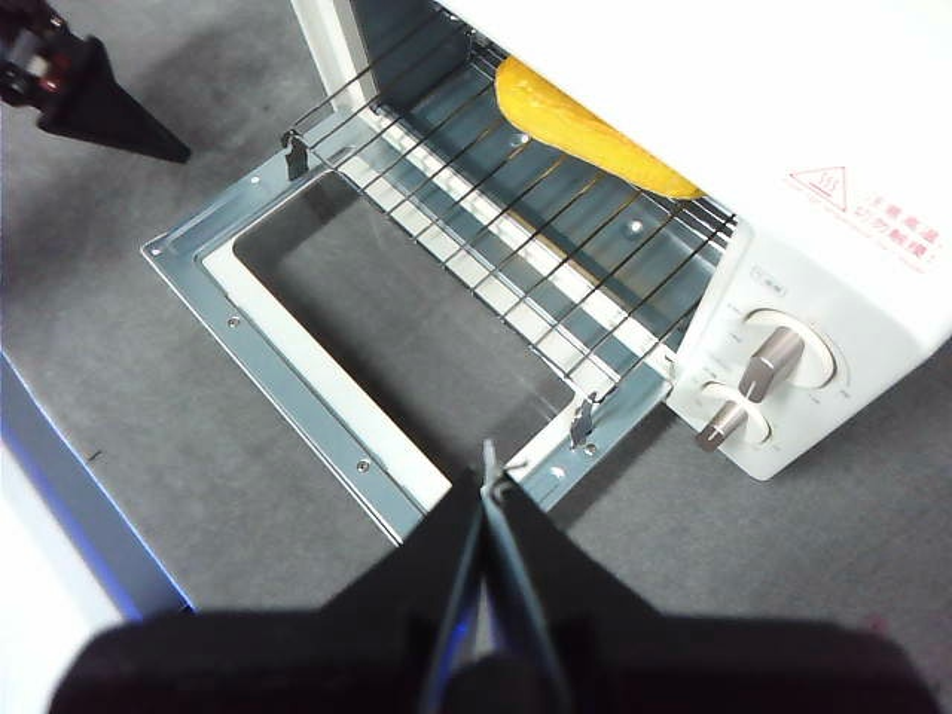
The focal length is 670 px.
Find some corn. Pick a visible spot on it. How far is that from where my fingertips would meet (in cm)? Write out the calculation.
Where the fingertips would meet: pixel (487, 484), depth: about 13.4 cm
Corn: pixel (589, 130), depth: about 34.6 cm
Forward = object depth - fingertip depth = 34.6 - 13.4 = 21.2 cm
Right of the fingertips: about 5.3 cm
Down from the fingertips: about -14.2 cm
Distance = sqrt(forward^2 + right^2 + down^2) = sqrt(21.2^2 + 5.3^2 + (-14.2)^2) = 26.1 cm
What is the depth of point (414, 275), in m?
0.450
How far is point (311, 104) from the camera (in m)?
0.513
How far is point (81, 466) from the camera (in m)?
0.411
